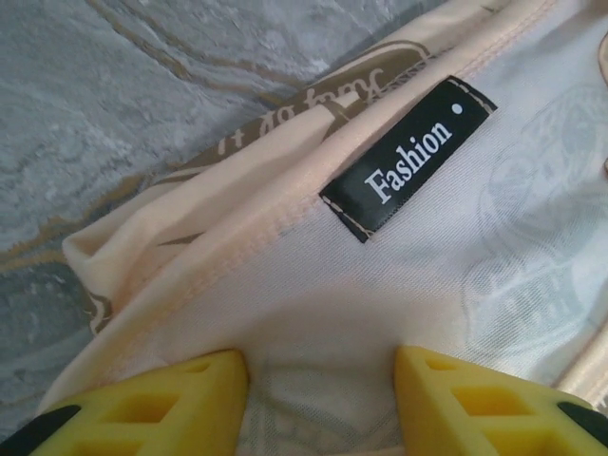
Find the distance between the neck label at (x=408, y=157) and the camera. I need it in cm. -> 8.9 cm.
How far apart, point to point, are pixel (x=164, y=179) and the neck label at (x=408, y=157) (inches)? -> 2.4 in.
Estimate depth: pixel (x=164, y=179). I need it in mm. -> 93 mm.
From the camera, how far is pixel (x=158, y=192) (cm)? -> 9.2 cm.
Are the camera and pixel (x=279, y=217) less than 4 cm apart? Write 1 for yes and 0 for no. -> 0
